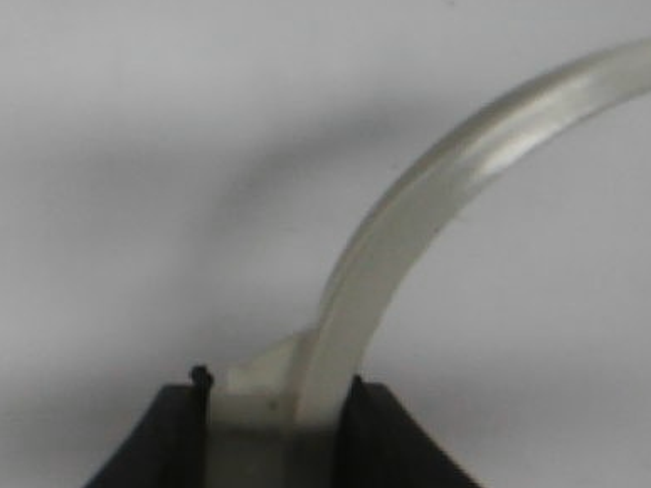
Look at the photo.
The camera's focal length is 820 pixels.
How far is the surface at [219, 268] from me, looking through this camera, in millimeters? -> It's roughly 224 mm from the lens.
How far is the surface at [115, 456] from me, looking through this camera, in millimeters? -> It's roughly 98 mm from the lens.
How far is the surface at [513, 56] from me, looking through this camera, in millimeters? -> It's roughly 243 mm from the lens.
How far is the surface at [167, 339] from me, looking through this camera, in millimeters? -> It's roughly 221 mm from the lens.
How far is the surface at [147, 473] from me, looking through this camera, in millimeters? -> It's roughly 93 mm from the lens.
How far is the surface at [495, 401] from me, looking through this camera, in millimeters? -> It's roughly 241 mm from the lens.
